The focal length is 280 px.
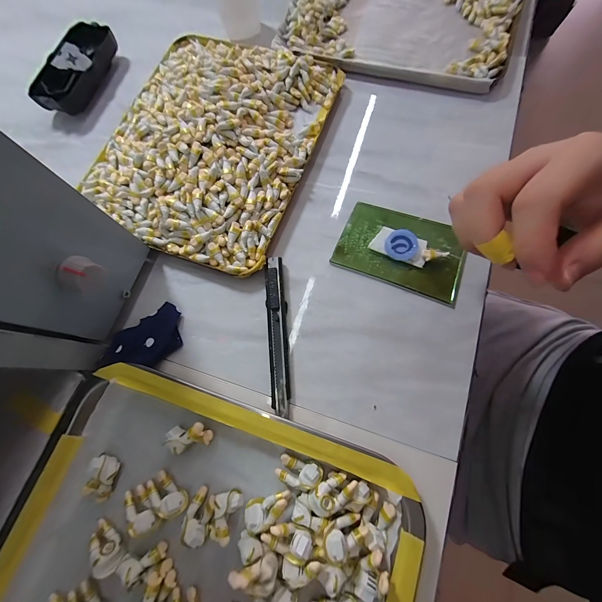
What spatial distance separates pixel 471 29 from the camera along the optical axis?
0.302 meters

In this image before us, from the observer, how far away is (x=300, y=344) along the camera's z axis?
0.233 meters

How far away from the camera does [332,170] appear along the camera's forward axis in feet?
0.902

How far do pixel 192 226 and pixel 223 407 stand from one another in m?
0.152

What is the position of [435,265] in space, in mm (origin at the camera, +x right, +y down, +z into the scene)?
(112, -30, 238)

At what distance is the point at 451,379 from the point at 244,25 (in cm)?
42.6

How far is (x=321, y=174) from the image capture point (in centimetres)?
27.4

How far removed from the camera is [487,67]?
0.279 metres

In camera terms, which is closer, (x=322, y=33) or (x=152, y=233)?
(x=152, y=233)

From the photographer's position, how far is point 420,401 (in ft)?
0.710

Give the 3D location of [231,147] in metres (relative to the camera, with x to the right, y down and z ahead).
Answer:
(-0.062, -0.137, 0.254)

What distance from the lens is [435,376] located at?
0.218 meters

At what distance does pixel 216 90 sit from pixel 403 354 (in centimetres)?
28.6

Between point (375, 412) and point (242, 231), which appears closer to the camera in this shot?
point (375, 412)

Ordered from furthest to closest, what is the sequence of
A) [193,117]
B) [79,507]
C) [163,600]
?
[193,117], [79,507], [163,600]

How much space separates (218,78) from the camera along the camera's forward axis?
10.46 inches

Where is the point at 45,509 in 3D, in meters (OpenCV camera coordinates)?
(-0.182, 0.149, 0.203)

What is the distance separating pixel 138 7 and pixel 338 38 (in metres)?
0.264

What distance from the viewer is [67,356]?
0.668 ft

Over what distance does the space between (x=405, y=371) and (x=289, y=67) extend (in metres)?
0.308

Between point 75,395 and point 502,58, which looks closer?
point 75,395

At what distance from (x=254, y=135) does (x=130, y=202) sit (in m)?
0.127

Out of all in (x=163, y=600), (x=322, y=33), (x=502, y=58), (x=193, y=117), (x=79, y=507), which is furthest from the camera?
(x=322, y=33)
